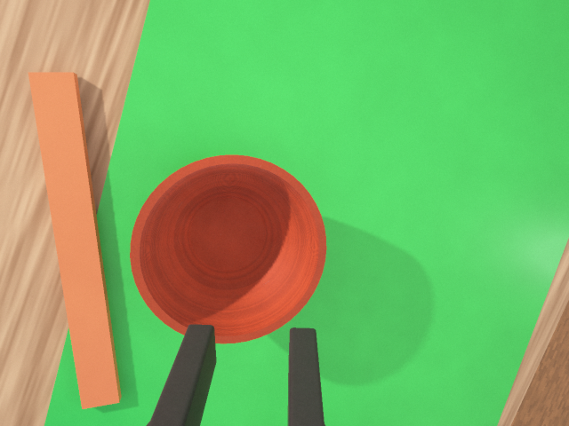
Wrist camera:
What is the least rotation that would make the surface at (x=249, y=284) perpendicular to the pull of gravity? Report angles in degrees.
55
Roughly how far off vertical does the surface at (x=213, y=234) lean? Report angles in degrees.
90
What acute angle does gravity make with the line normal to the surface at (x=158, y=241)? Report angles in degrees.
63
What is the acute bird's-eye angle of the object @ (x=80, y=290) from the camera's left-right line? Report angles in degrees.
87
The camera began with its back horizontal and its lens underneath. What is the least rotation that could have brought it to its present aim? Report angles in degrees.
16
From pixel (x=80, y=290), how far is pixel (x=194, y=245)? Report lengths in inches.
2
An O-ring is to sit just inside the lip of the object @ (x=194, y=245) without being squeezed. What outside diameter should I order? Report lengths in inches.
3
